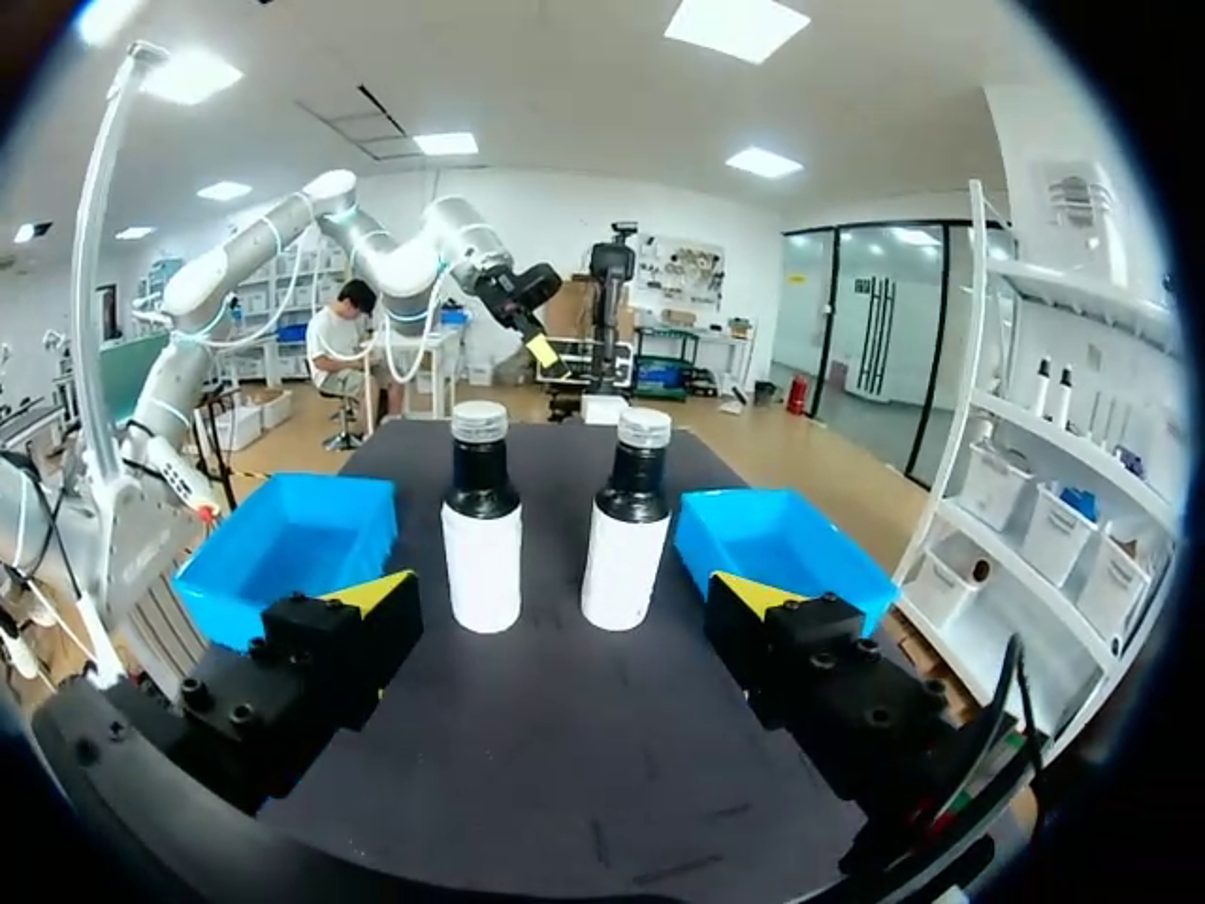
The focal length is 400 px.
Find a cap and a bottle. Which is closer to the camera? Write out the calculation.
Cap: pixel (479, 422), depth ~ 26.1 cm
Bottle: pixel (629, 526), depth ~ 29.2 cm
Compare the depths: 26.1 < 29.2
Closer to the camera: cap
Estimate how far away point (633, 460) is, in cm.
28.8
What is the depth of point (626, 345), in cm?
372.6
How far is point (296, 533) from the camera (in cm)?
38.2
